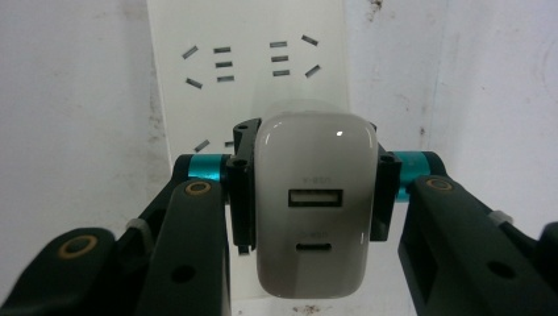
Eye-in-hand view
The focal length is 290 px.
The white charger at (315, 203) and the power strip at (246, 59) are 77 mm apart.
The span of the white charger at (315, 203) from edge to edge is 34 mm.
